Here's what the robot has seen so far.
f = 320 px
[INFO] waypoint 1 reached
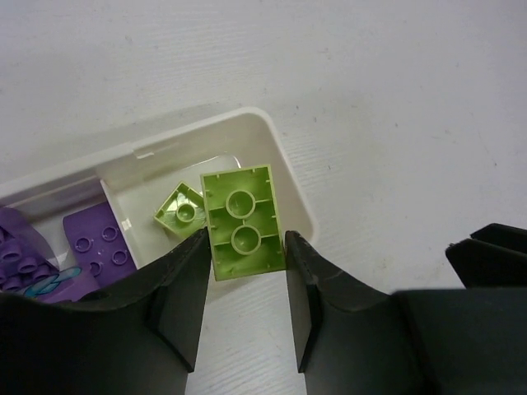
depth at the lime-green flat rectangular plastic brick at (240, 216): 15 centimetres
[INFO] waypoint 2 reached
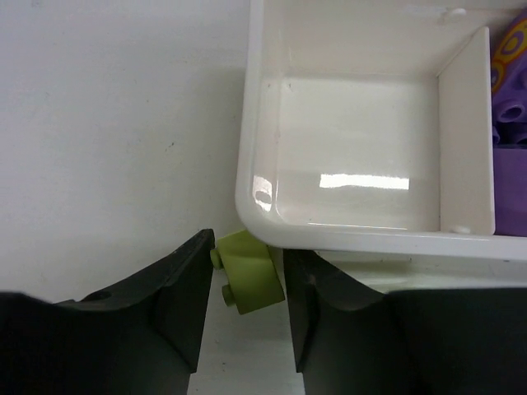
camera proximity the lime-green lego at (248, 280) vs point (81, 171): the lime-green lego at (248, 280)
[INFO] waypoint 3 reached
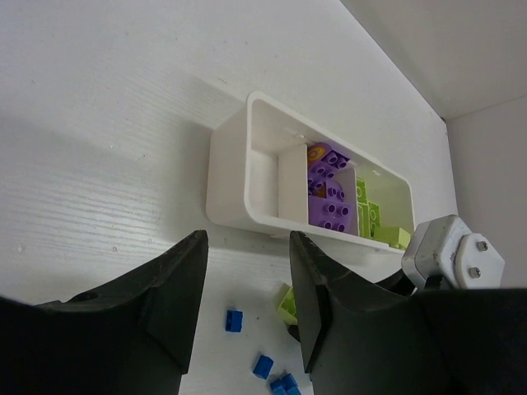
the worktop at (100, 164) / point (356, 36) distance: 49 centimetres
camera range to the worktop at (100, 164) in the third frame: 21 centimetres
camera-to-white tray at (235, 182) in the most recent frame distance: 22 centimetres
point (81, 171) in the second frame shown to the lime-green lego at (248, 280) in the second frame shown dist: 11 centimetres
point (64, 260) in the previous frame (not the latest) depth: 16 centimetres
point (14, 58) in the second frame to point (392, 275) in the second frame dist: 23 centimetres
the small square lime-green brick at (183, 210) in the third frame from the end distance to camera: 22 centimetres
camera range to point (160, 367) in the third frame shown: 8 centimetres
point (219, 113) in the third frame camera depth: 29 centimetres
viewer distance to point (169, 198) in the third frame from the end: 21 centimetres
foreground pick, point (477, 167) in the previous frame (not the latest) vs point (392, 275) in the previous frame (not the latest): point (477, 167) in the previous frame (not the latest)
